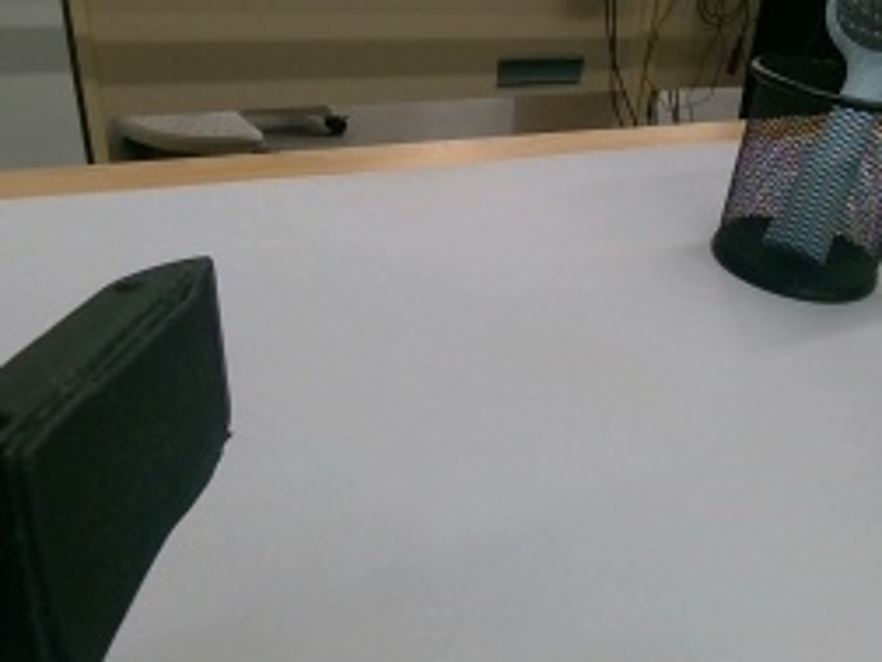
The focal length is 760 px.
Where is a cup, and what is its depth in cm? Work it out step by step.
Pixel: (862, 218)
Endpoints: (803, 299), (846, 101)
Apparent span = √((846 − 803)² + (299 − 101)²) = 203 px
Physical span ≈ 9.4 cm
Distance = focal length × physical span / apparent span = 760 × 9.4 / 203 = 35.2 cm
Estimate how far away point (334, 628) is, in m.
0.18
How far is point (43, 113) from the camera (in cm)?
125.8
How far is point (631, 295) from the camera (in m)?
0.35
